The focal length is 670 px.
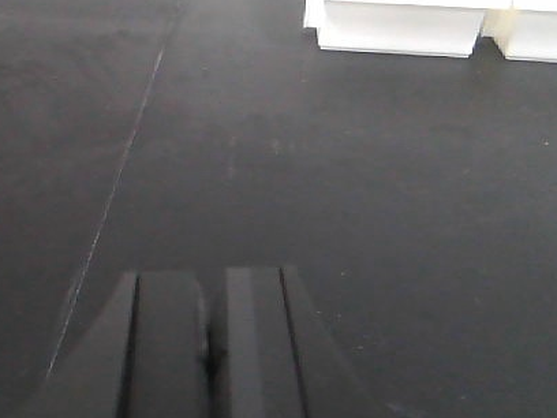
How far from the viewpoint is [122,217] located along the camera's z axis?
37.9 centimetres

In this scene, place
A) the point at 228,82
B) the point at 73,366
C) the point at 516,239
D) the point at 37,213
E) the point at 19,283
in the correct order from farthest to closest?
1. the point at 228,82
2. the point at 516,239
3. the point at 37,213
4. the point at 19,283
5. the point at 73,366

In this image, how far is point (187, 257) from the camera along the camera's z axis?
1.179 feet

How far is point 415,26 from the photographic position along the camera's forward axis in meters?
0.573

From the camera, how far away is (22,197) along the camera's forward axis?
386 mm

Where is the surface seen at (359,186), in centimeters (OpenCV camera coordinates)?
(5.0, -1.4, 42.6)

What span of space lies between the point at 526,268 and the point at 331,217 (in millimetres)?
105

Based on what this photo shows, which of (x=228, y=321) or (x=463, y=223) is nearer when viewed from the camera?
(x=228, y=321)

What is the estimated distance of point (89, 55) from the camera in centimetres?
54.9

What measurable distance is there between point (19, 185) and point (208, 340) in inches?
13.21

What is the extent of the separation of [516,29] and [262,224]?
320 mm

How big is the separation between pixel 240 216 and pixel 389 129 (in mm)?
152

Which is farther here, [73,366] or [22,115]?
[22,115]

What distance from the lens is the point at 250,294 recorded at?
0.103 meters

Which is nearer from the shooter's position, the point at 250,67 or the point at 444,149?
the point at 444,149

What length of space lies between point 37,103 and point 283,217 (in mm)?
214

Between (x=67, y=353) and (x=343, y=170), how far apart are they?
0.214 meters

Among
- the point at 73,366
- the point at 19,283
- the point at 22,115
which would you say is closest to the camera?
the point at 73,366

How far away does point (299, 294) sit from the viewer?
0.105 metres

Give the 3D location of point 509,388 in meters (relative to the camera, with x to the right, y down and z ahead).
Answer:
(0.099, 0.077, 0.314)

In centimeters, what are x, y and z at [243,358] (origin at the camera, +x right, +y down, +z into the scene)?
(-0.5, 1.9, 9.0)

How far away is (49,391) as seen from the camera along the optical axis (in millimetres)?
82

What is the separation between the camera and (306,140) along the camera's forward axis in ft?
1.527
